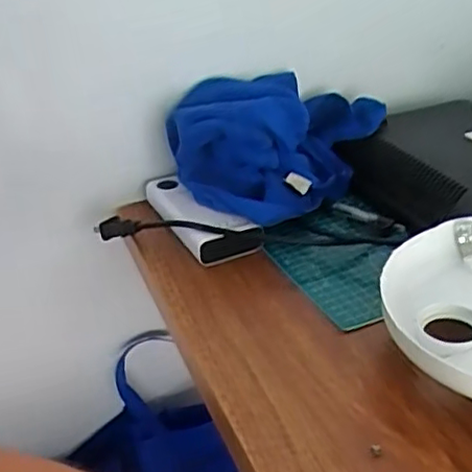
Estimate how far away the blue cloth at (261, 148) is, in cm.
67.8
